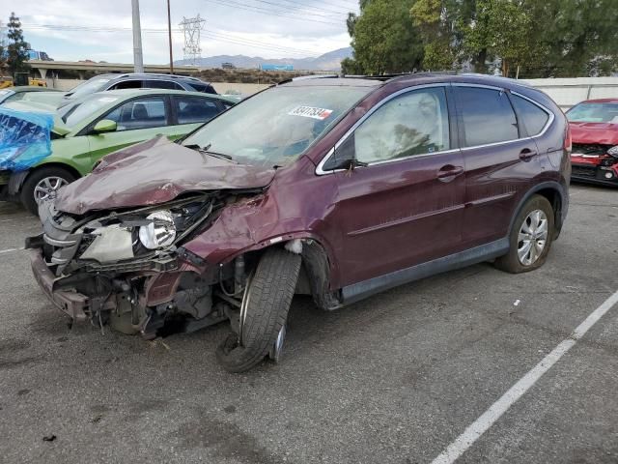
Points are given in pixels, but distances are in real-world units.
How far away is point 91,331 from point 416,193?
2494 millimetres

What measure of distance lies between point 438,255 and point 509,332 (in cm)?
75

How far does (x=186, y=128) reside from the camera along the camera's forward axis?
7738mm

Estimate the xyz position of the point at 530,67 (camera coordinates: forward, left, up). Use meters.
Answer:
(34.62, -14.86, 11.04)

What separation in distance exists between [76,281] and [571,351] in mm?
3180

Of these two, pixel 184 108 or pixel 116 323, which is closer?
pixel 116 323

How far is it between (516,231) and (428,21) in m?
39.0

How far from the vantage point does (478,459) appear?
2467 millimetres

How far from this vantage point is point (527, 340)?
3.65 m

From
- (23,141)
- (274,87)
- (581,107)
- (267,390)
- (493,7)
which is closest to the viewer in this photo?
(267,390)

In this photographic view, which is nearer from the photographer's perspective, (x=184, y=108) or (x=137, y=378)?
(x=137, y=378)

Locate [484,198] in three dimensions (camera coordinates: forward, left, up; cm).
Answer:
(415, -141, 27)

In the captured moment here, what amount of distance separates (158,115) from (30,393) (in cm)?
539

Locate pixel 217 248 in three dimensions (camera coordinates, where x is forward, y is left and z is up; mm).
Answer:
(2789, 493, -91)

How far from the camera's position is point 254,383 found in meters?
3.08

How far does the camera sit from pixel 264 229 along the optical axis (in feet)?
9.50

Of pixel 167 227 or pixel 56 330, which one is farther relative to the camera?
pixel 56 330

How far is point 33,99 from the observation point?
10789 millimetres

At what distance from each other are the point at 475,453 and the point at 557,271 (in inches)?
121

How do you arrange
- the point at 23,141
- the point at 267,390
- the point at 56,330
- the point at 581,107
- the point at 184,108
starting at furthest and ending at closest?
1. the point at 581,107
2. the point at 184,108
3. the point at 23,141
4. the point at 56,330
5. the point at 267,390

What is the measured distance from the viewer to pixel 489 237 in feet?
14.3

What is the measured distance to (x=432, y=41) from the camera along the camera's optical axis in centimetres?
4003

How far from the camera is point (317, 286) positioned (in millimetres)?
3273
